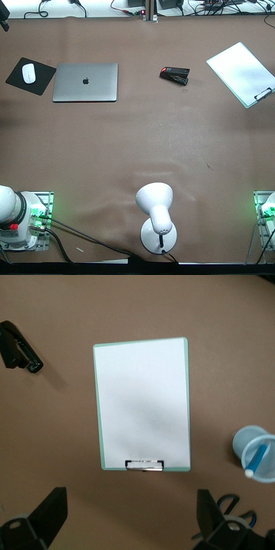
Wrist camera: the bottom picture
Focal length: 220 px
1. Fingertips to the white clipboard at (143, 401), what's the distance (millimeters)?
The white clipboard at (143, 401) is 371 millimeters away.
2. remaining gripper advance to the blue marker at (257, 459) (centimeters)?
The blue marker at (257, 459) is 24.8 centimeters ahead.
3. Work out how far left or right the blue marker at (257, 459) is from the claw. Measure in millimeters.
220 millimeters right to line up with the blue marker at (257, 459).
